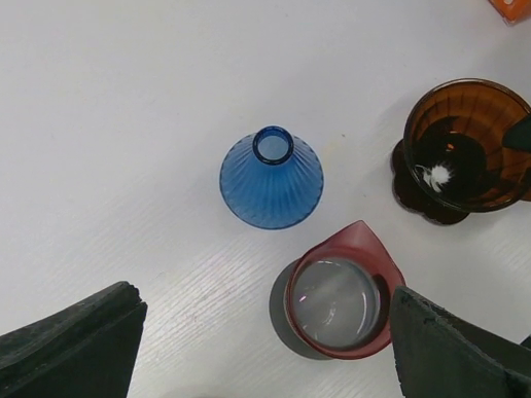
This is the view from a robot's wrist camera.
How far away is the blue ribbed translucent cone from the hand's fingertips?
A. 0.304 metres B. 0.205 metres C. 0.094 metres D. 0.139 metres
B.
